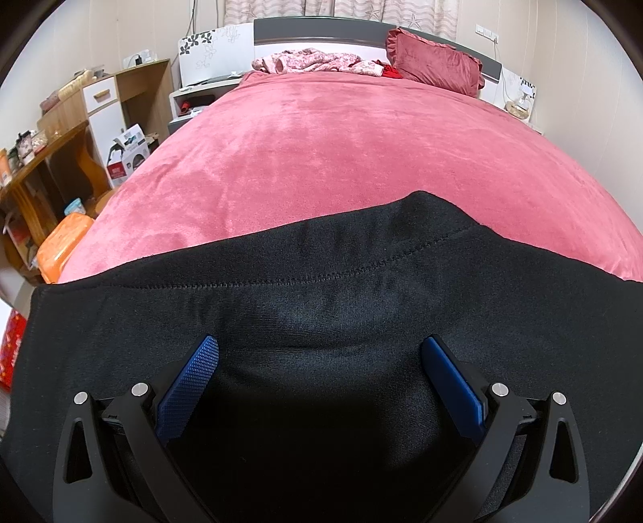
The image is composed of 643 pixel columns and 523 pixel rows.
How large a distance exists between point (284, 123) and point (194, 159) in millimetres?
138

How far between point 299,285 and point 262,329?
1.09 inches

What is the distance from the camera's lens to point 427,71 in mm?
1124

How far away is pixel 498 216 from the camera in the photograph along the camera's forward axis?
0.187m

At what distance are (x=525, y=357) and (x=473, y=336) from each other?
0.120 feet

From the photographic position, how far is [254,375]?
95 mm

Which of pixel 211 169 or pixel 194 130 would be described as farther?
pixel 194 130

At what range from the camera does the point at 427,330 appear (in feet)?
0.346

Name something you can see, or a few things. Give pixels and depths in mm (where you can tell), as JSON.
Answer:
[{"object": "cluttered wooden desk", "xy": [60, 136]}, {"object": "bed", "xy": [321, 133], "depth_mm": 276}, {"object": "red pillow", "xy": [435, 60]}]

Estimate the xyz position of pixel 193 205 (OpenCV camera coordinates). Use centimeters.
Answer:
(-10.8, -5.3, 18.5)

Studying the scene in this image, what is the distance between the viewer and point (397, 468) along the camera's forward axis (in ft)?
0.230

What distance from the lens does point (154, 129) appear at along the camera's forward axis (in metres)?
1.426

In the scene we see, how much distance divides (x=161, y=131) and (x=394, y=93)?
183.9 centimetres

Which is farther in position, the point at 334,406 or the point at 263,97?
the point at 263,97

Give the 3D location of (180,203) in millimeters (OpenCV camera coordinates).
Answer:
(-126, -58, 189)

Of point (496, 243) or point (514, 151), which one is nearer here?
point (496, 243)

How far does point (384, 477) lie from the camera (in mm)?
68

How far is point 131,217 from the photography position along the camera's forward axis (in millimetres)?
184
